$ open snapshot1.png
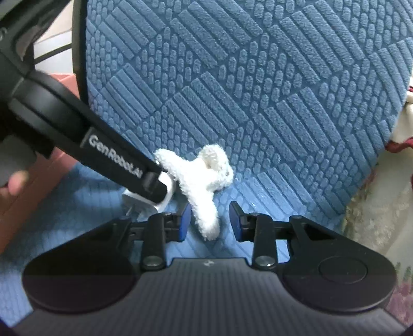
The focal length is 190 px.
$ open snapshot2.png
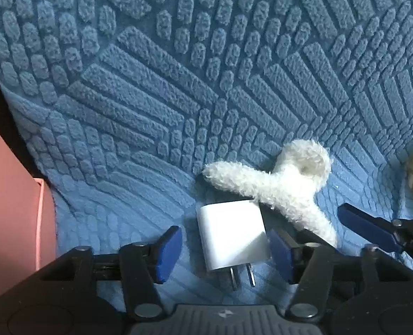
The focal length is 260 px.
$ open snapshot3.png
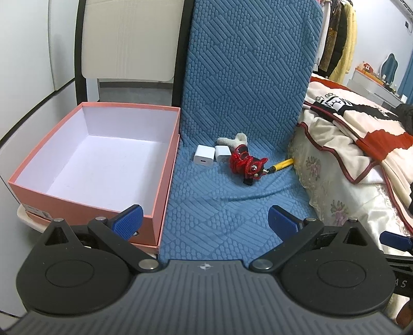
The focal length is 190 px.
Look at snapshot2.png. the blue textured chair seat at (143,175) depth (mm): 176
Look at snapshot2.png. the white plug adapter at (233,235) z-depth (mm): 166
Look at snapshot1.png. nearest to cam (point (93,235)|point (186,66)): point (93,235)
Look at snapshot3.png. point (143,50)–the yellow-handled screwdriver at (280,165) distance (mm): 498
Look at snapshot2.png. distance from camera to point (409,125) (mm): 183
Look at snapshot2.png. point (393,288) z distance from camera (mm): 57
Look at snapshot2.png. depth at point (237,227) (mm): 168
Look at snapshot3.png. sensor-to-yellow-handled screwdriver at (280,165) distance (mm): 540
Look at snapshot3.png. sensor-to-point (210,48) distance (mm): 424
